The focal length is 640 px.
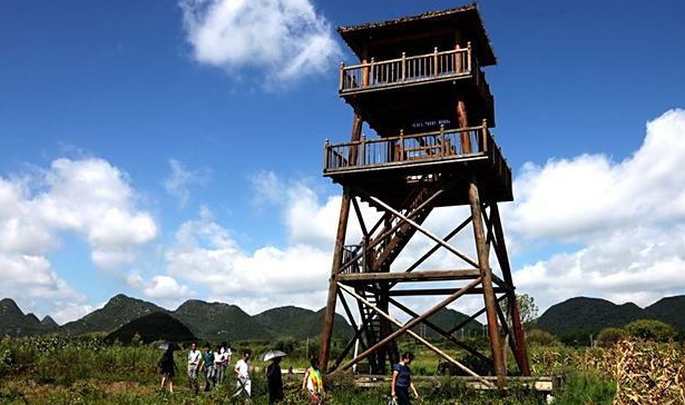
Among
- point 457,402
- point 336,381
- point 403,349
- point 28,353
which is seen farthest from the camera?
point 403,349

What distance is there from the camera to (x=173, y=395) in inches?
656

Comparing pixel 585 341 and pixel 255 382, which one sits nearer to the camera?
pixel 255 382

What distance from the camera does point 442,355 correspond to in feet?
55.0

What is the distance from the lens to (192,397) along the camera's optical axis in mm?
14836

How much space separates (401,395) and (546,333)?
35.2 meters

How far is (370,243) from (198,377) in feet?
28.5

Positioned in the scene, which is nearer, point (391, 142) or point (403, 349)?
point (391, 142)

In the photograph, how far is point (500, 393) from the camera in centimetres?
1561

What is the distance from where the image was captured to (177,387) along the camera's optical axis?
21827 mm

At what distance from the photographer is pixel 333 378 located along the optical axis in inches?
669

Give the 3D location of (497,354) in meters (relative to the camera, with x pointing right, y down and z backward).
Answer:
(3.86, 3.79, -16.10)

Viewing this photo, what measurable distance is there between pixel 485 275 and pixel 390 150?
4.52 meters

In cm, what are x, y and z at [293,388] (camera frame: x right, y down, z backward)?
(-126, 478, -1655)

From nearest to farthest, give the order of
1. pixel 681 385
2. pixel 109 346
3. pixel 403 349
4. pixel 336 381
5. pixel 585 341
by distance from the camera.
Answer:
1. pixel 681 385
2. pixel 336 381
3. pixel 109 346
4. pixel 403 349
5. pixel 585 341

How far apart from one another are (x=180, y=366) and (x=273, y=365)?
44.8 ft

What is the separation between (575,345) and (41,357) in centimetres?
3612

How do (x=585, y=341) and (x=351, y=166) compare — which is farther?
(x=585, y=341)

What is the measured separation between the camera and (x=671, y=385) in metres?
11.3

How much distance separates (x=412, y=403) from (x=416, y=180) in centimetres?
815

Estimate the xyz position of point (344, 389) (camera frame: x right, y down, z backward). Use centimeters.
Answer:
(6, 483, -1660)

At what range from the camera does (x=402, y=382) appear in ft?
42.7

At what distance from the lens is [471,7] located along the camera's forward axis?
18.5 meters
